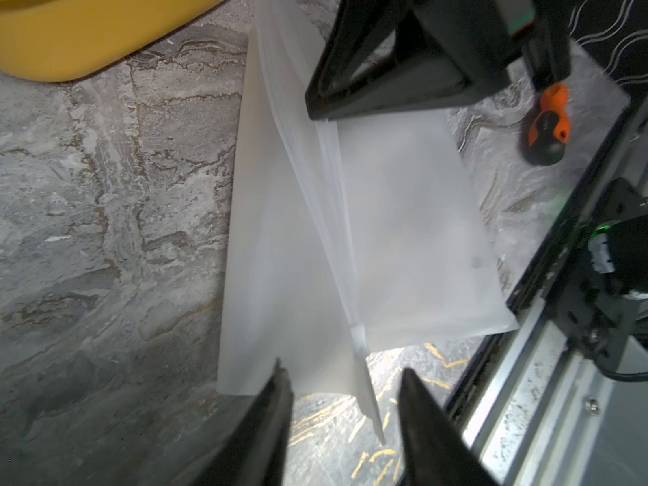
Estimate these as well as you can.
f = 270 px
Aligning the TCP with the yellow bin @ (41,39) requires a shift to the left.
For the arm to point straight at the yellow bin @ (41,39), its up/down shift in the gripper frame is 4 inches up.
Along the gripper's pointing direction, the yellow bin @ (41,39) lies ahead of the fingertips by 5 inches.
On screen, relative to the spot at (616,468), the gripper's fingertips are higher.
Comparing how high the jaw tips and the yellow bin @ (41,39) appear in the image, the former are lower.
